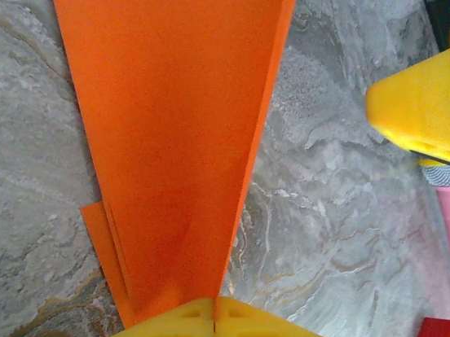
Hey, is the orange sheet at 174,76 within 2 inches of your fingertips right now? no
